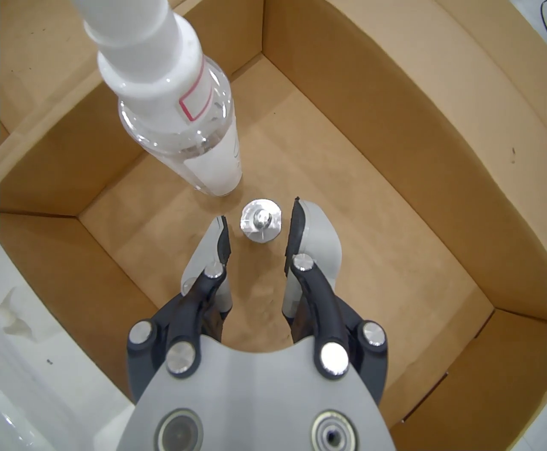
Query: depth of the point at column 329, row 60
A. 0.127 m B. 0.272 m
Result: A. 0.127 m
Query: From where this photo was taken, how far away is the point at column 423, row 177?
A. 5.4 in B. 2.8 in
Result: A. 5.4 in
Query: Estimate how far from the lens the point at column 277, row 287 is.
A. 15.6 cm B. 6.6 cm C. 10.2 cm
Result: A. 15.6 cm
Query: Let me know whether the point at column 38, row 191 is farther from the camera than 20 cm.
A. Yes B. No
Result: B. No
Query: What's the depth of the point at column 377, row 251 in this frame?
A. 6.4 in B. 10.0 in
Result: A. 6.4 in
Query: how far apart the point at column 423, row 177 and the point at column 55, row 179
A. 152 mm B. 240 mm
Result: B. 240 mm
